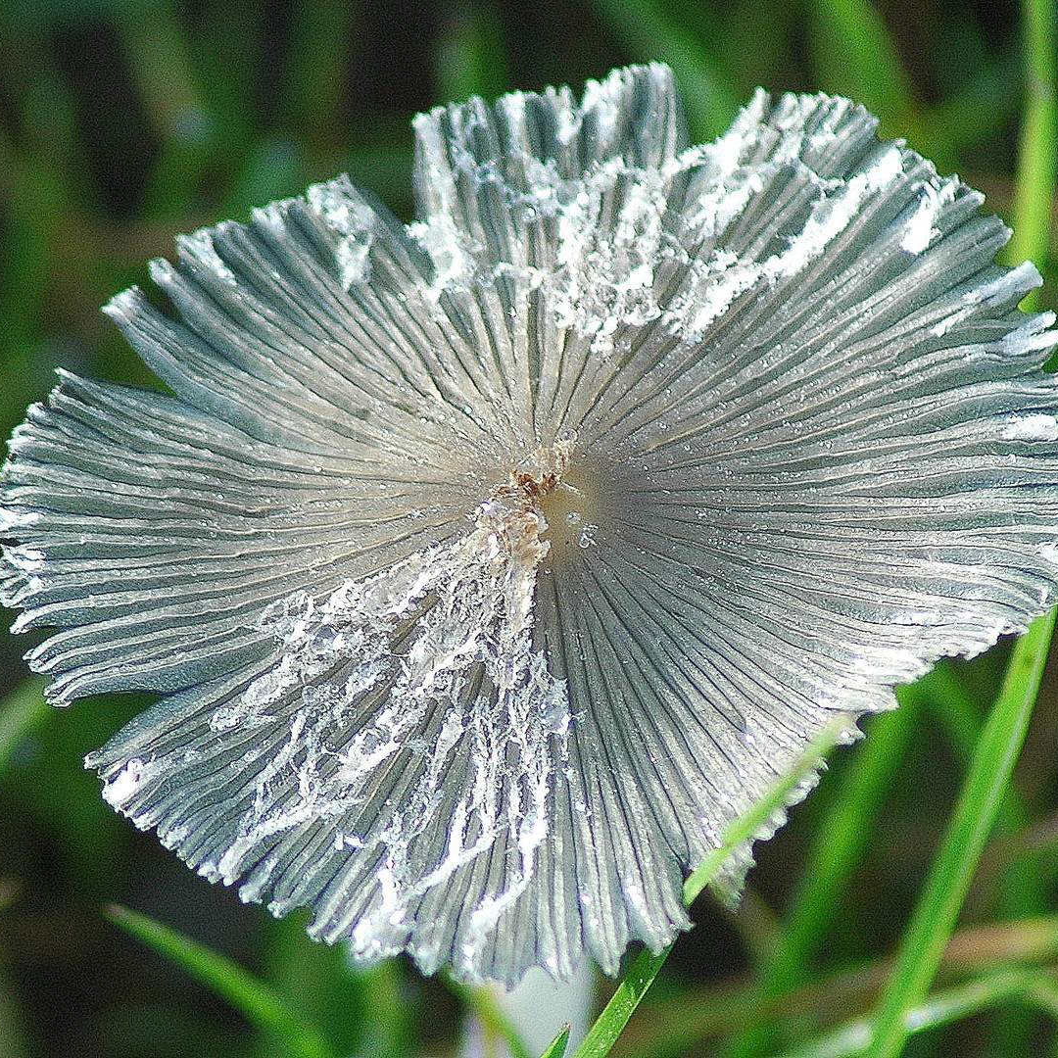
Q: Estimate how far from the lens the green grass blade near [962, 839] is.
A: 0.07 meters
